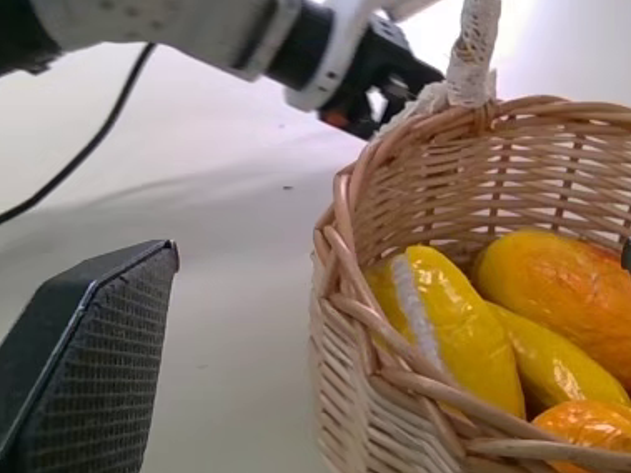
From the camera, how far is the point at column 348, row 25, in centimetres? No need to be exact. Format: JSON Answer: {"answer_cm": 31}
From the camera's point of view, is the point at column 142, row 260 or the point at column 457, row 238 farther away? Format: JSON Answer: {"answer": "point at column 457, row 238"}
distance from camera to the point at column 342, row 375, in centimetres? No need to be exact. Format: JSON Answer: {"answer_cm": 21}
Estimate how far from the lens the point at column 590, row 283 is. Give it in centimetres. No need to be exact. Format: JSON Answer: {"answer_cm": 26}
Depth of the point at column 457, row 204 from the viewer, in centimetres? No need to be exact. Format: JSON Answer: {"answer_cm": 30}
